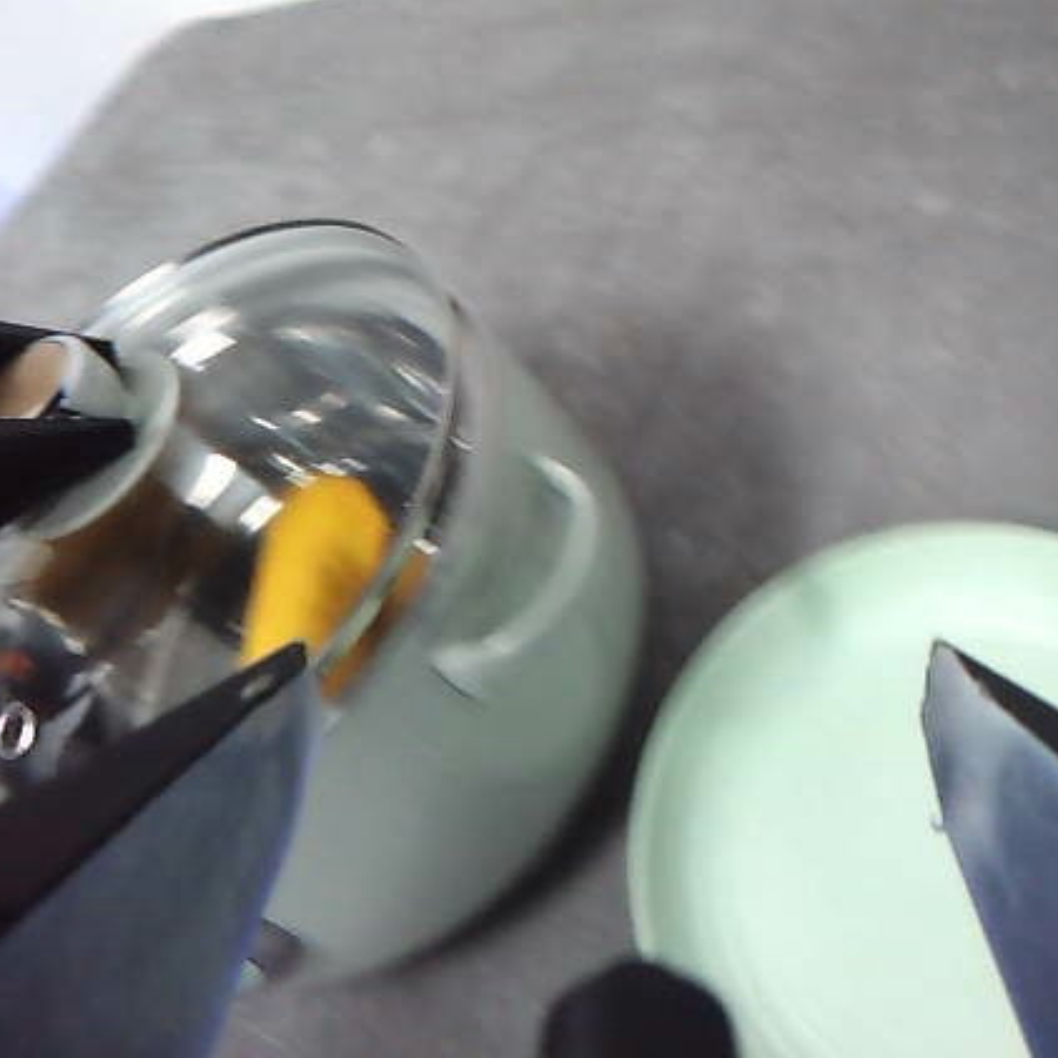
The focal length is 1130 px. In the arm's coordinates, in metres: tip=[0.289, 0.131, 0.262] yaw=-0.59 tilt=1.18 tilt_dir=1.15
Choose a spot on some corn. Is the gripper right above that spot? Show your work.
Corn: at (314, 565)
Spot straight below the gripper: below the image
Error right in the image ≈ -0.193 m
Error up in the image ≈ 0.196 m
Image right, in the arm's axes = (cos(yaw), sin(yaw)) = (cos(-0.59), sin(-0.59)) = (0.831, -0.556)
Image up, in the arm's axes = (-sin(yaw), cos(yaw)) = (0.556, 0.831)
Move = error right · image right + error up · image up = -0.193 · (0.831, -0.556) + 0.196 · (0.556, 0.831) = (-0.051, 0.270) m
Goal = tip + move = (0.289, 0.131) + (-0.051, 0.270) = (0.238, 0.401) m
Distance to move = √((-0.051)² + 0.270²) = 0.275 m
Lined up (within 0.02 m)? 0.275 ≥ 0.02, so no
